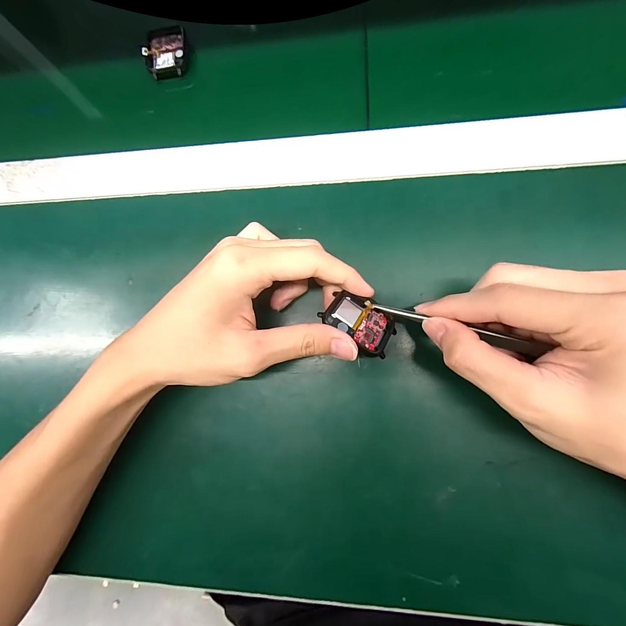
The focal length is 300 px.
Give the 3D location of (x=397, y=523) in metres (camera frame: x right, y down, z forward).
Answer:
(0.057, 0.142, 0.202)

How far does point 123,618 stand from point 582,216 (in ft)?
5.01

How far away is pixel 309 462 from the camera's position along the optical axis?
213 mm

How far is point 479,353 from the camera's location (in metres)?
0.16

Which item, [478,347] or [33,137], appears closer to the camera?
[478,347]

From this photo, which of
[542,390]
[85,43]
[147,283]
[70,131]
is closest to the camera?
[542,390]

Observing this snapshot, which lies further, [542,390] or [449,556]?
[449,556]

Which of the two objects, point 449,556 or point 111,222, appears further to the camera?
point 111,222

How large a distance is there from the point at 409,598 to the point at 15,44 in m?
1.02

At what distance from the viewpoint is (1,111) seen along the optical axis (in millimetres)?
577

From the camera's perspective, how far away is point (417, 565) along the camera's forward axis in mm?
197

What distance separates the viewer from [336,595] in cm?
19.9

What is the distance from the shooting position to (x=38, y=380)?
244 millimetres

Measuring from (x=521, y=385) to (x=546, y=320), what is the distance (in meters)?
0.03

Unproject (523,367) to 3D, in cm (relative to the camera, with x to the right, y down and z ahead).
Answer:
(10.6, 2.7, 15.0)

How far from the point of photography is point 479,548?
19.5cm

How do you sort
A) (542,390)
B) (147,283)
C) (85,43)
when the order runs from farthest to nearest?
(85,43)
(147,283)
(542,390)

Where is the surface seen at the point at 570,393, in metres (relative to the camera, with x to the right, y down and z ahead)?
(0.121, 0.038, 0.141)

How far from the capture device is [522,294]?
5.74 inches

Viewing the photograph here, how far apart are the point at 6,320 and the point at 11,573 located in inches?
7.33

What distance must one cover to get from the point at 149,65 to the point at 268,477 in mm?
365

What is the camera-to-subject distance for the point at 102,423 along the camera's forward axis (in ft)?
0.59

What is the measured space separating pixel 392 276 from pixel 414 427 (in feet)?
0.36
